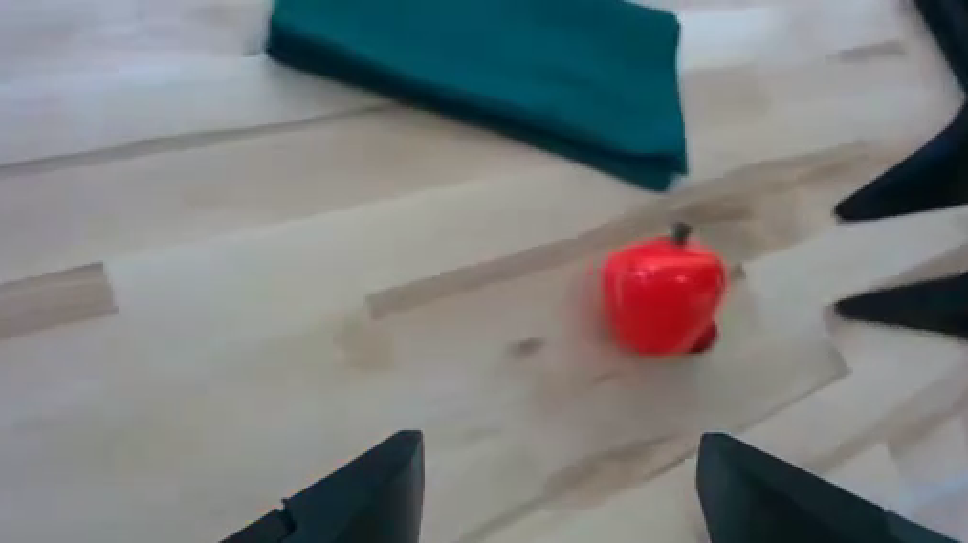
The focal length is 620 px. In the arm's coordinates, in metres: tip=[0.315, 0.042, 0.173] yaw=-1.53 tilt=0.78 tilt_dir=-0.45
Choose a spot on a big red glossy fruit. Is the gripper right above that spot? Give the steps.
Big red glossy fruit: pixel (664, 276)
Where the gripper would land: (360, 513)
Offset right in the picture ~ 0.120 m
Offset up in the picture ~ 0.105 m
Picture right, in the arm's axes = (cos(yaw), sin(yaw)) = (cos(-1.53), sin(-1.53)) = (0.041, -0.999)
Picture up, in the arm's axes = (-sin(yaw), cos(yaw)) = (0.999, 0.041)
Move = offset right * picture right + offset up * picture up = 0.120 * (0.041, -0.999) + 0.105 * (0.999, 0.041) = (0.110, -0.116) m
Target = tip + move = (0.315, 0.042) + (0.110, -0.116) = (0.425, -0.074) m
Distance to move = sqrt(0.110**2 + (-0.116)**2) = 0.160 m
Lined up (within 0.02 m)? 0.160 >= 0.02, so no
